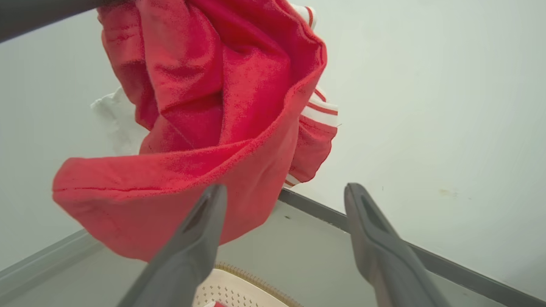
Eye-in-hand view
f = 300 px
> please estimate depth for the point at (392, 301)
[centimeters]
~6.3 centimeters
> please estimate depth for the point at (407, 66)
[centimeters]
~54.2 centimeters
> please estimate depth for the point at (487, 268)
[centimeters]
~55.5 centimeters
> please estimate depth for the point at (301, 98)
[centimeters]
~13.7 centimeters
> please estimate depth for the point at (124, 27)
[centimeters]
~16.2 centimeters
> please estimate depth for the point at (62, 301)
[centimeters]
~61.9 centimeters
